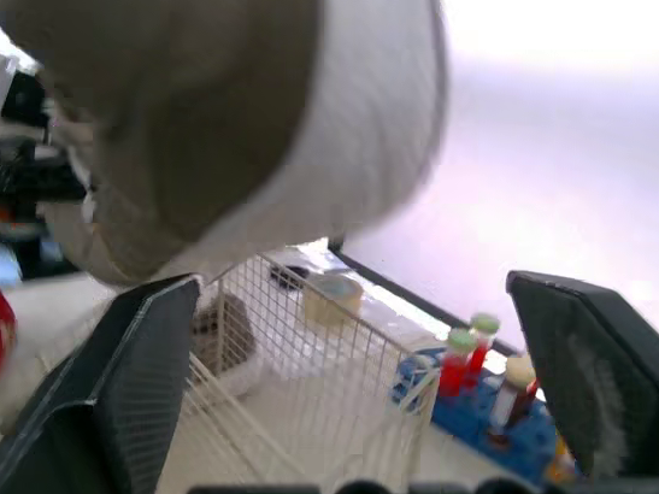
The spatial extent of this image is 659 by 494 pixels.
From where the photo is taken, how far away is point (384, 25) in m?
0.140

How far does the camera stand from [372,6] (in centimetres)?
13.7

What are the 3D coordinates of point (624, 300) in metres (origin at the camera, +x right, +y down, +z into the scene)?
(0.050, 0.009, 0.078)

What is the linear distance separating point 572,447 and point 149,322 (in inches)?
2.92

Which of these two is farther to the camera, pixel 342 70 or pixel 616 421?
pixel 342 70

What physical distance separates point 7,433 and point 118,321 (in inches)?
0.85

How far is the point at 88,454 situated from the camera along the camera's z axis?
6.2cm

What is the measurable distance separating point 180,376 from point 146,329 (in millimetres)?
21

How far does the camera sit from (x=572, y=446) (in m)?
0.077

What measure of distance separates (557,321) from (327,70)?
0.091 m

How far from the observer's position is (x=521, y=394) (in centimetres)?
47.5

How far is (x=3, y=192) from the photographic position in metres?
0.266

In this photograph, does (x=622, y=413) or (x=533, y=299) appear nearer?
(x=622, y=413)

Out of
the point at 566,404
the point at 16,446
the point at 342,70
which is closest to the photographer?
the point at 16,446

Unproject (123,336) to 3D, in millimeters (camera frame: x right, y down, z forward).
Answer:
(-32, 14, 71)

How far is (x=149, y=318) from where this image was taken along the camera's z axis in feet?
0.254

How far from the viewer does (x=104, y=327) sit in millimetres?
73

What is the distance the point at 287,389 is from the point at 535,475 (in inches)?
11.63

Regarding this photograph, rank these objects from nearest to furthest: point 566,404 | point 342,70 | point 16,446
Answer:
point 16,446
point 566,404
point 342,70

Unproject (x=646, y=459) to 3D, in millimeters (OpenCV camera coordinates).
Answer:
(43, 29, 62)

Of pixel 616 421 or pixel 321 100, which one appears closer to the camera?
pixel 616 421

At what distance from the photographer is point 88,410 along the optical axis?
0.060 meters
